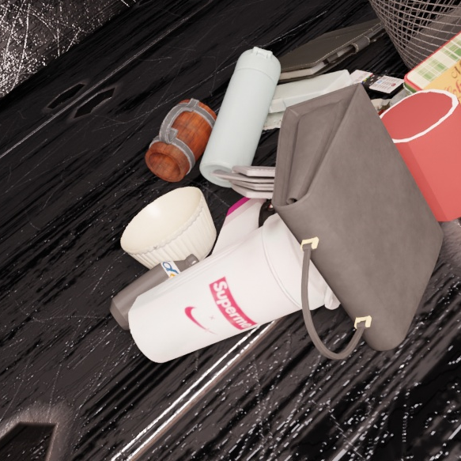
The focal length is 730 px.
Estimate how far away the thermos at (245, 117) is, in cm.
100.6
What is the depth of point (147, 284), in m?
0.79
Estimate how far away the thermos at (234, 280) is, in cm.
69.4
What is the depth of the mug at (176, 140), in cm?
110.2
